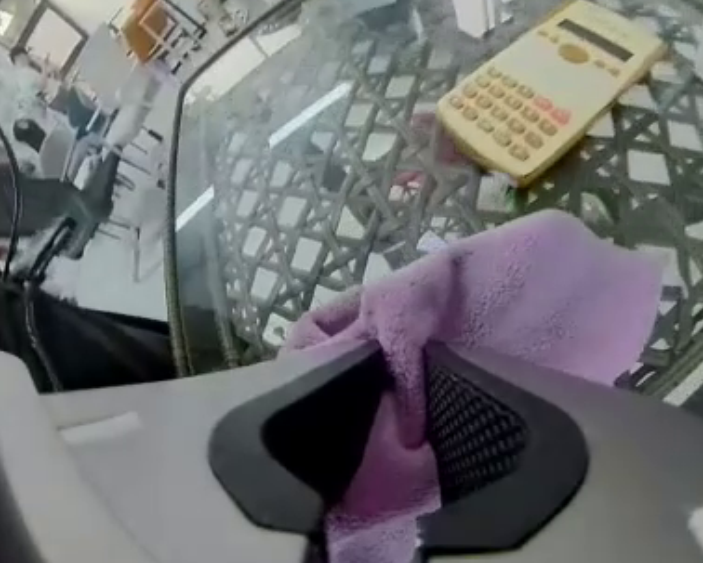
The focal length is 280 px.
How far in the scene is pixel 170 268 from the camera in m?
0.26

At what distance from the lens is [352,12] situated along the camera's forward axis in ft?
0.67

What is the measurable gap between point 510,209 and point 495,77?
3.33 inches

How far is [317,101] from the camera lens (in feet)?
0.75

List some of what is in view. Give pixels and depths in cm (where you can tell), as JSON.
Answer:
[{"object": "purple cloth", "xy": [534, 292]}, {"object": "cream calculator", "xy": [555, 91], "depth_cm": 10.6}]

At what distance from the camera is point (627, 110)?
0.338 ft

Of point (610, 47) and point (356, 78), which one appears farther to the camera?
point (356, 78)

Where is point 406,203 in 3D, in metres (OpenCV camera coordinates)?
(0.035, -0.050, 0.175)

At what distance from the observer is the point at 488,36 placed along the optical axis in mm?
157

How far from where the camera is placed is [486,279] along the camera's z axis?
0.368 ft

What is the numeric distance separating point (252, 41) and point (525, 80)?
399 mm

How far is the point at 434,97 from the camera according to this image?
0.17m

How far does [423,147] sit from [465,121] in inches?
1.75

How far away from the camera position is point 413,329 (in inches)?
4.22

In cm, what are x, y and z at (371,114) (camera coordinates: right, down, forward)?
(1.2, -13.3, 19.8)

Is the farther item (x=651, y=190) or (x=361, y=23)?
(x=361, y=23)

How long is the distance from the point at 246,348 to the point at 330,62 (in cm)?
27.7

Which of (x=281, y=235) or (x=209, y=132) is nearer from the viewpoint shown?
(x=281, y=235)
